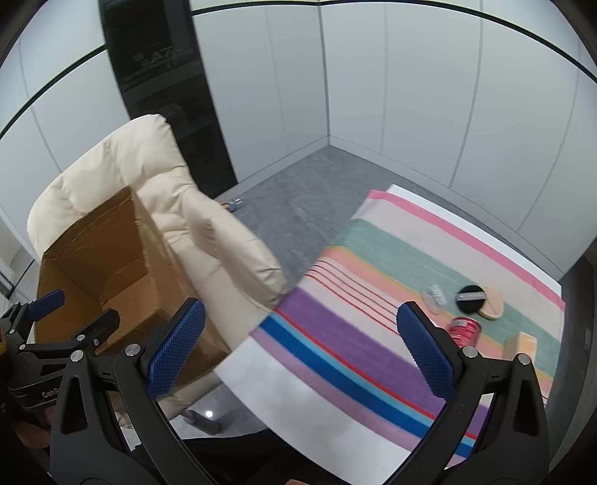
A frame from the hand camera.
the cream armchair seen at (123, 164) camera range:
44 centimeters
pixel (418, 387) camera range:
24 centimeters
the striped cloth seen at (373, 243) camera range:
41 centimeters
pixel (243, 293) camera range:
42 centimeters
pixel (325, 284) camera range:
37 centimeters
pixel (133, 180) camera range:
46 centimeters
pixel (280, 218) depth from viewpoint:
114 centimeters
